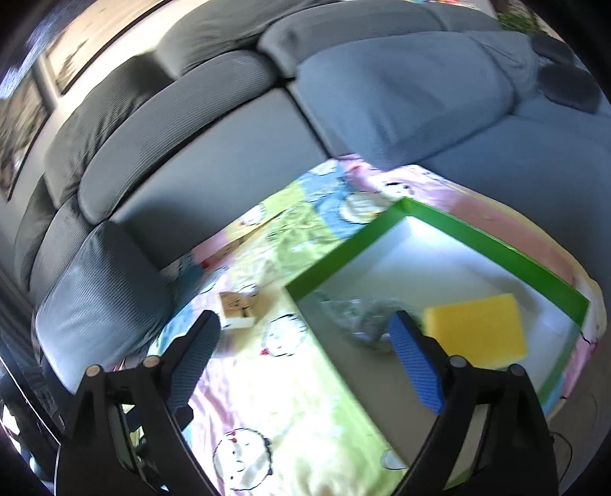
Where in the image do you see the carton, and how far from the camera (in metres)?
[239,307], 0.381 metres

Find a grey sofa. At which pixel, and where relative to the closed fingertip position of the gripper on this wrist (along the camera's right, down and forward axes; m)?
(237,126), offset (-0.202, -0.388, 0.453)

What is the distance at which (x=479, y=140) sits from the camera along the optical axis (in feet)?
1.490

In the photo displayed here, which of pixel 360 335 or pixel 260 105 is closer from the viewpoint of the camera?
pixel 360 335

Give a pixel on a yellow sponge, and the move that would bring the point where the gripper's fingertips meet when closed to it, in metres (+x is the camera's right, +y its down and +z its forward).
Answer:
(476, 330), offset (0.142, 0.032, 0.023)

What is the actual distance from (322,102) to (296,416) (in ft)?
2.027

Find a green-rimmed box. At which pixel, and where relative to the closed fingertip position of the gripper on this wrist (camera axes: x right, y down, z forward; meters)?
(497, 244), offset (0.197, -0.042, 0.057)

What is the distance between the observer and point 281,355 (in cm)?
30.7

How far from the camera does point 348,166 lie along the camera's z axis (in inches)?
25.55

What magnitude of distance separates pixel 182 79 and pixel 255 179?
401mm

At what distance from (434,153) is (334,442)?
61.3 centimetres

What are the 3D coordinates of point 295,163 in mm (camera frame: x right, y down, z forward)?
(-36, -249, 645)

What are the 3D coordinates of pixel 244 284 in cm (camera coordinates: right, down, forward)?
(-13.4, 7.3, 47.7)

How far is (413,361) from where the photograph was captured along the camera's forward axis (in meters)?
0.088

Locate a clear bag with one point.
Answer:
[355,317]

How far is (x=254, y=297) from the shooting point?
0.426 metres

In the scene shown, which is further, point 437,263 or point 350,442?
point 437,263

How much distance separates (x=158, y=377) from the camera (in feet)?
0.216

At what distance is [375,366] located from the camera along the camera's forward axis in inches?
9.10

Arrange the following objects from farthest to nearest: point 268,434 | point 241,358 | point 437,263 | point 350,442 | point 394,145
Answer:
1. point 394,145
2. point 241,358
3. point 437,263
4. point 268,434
5. point 350,442

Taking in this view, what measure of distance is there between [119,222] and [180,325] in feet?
1.359

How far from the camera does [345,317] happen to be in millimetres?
226
